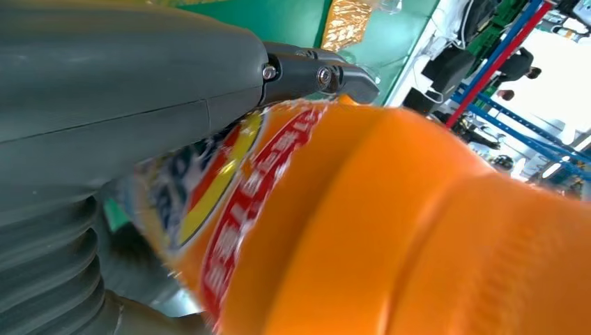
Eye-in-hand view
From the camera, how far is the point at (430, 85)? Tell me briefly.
Looks like 89.9 centimetres.

